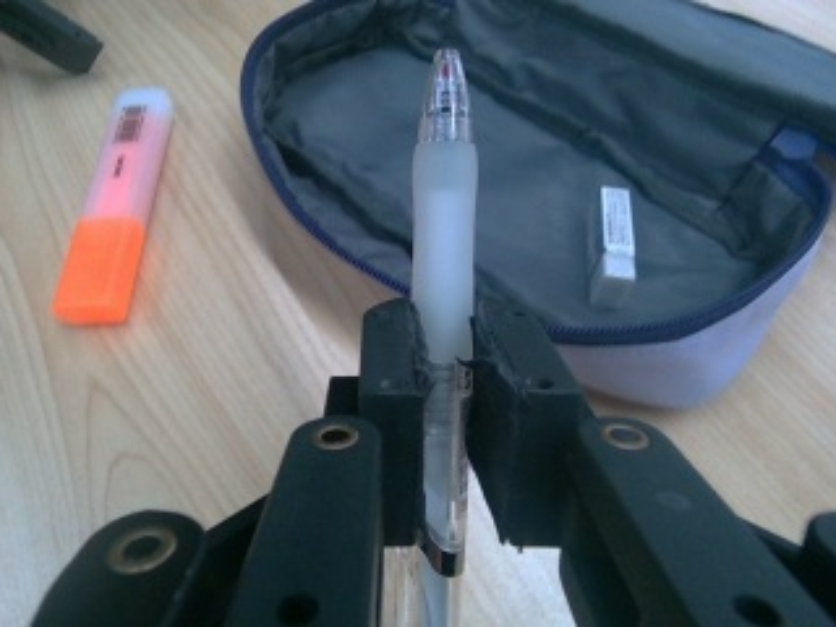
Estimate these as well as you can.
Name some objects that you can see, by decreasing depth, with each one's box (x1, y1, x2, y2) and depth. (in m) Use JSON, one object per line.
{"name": "orange highlighter", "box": [52, 89, 172, 324], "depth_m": 0.199}
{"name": "white eraser", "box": [588, 185, 637, 308], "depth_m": 0.185}

